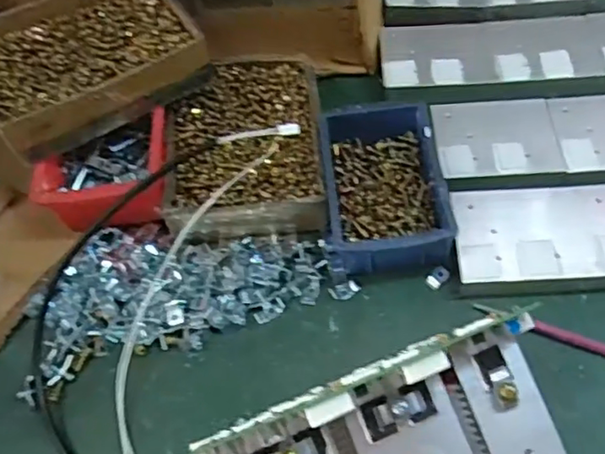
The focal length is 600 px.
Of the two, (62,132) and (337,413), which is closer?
(337,413)

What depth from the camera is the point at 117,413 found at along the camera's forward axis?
17.47 inches

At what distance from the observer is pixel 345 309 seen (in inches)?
18.56

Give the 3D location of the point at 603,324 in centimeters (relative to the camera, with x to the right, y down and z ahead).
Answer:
(23.4, 7.6, 44.6)

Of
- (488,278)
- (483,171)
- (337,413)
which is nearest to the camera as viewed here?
(337,413)

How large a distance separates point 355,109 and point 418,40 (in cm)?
12.8

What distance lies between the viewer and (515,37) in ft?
1.906

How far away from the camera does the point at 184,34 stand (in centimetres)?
52.2

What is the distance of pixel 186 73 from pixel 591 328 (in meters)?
0.385

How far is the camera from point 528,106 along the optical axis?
1.740 ft

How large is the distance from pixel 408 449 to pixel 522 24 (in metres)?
0.463

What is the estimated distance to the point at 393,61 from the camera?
1.882 feet

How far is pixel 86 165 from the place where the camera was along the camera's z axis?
0.538 m

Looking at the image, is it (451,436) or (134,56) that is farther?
(134,56)

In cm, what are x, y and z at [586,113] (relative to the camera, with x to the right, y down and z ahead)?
(25.4, -10.2, 51.8)

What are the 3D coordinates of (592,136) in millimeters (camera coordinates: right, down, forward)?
(254, -80, 504)

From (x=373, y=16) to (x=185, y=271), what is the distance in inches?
11.62

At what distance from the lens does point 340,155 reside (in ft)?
1.764

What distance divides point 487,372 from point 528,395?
0.027 meters

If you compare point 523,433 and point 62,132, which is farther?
point 62,132

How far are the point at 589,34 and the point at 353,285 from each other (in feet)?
1.162

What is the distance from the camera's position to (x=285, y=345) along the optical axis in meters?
0.465

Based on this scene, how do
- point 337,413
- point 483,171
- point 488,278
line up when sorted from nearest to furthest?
1. point 337,413
2. point 488,278
3. point 483,171
